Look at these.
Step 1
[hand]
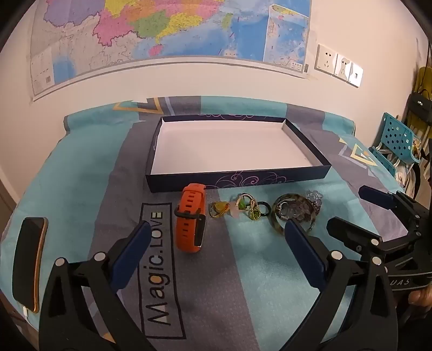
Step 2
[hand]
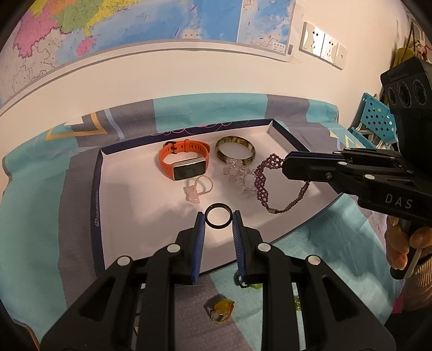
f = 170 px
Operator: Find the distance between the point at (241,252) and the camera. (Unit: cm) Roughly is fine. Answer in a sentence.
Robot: The estimated depth of the point at (241,252) from the camera is 8 centimeters.
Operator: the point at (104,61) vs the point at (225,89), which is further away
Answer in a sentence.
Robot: From the camera's viewpoint, the farther of the point at (104,61) and the point at (225,89) is the point at (225,89).
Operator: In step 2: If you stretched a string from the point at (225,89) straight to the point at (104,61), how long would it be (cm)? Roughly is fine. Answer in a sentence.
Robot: From the point at (225,89) to the point at (104,61) it is 25 centimeters.
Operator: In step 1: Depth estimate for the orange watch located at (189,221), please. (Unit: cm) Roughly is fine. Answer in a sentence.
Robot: The orange watch located at (189,221) is at a depth of 13 centimeters.
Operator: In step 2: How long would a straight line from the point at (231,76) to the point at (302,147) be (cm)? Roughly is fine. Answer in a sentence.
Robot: The point at (302,147) lies at a distance from the point at (231,76) of about 20 centimeters.
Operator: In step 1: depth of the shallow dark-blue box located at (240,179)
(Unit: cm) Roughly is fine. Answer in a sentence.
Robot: The shallow dark-blue box located at (240,179) has a depth from the camera of 22 centimeters.
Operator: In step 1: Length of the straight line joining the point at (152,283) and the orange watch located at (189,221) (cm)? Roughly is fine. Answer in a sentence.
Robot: The point at (152,283) and the orange watch located at (189,221) sit about 8 centimeters from each other.
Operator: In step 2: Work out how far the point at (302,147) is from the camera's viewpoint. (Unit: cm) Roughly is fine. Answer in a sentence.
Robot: The camera depth at the point at (302,147) is 24 centimeters.
